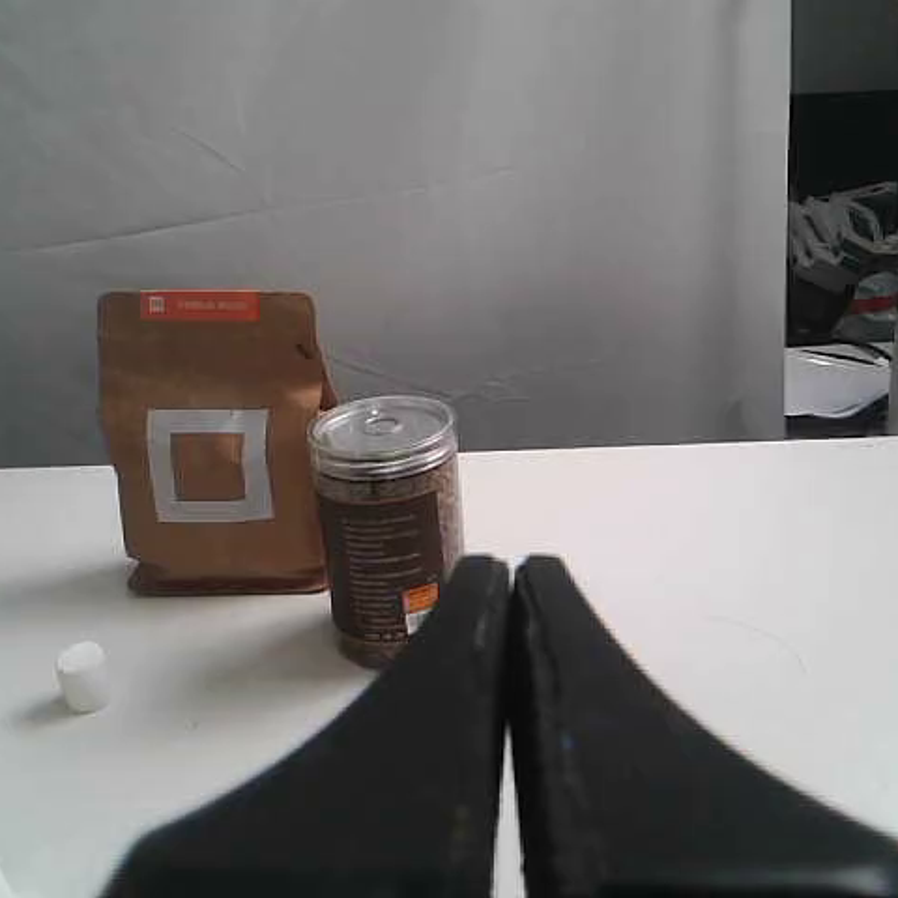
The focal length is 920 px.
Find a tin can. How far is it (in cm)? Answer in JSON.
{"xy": [388, 524], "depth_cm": 45.1}
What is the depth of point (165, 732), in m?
0.45
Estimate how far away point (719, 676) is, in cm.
46.4
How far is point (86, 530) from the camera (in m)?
0.64
